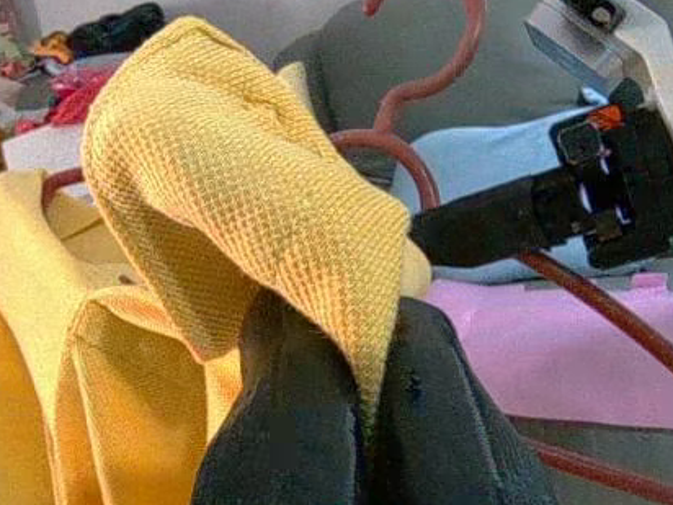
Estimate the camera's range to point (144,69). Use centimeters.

9.0 centimeters, roughly.

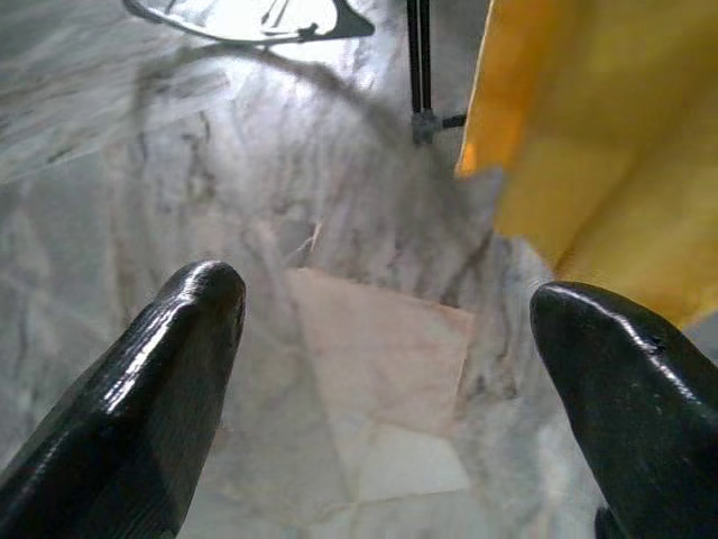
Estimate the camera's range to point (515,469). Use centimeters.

62.3 centimeters, roughly.

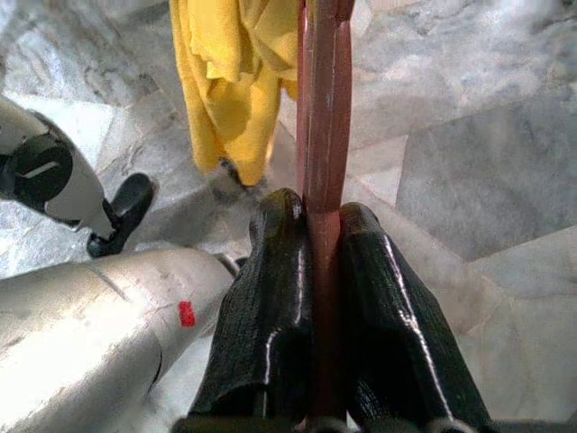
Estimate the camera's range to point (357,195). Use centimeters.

74.8 centimeters, roughly.

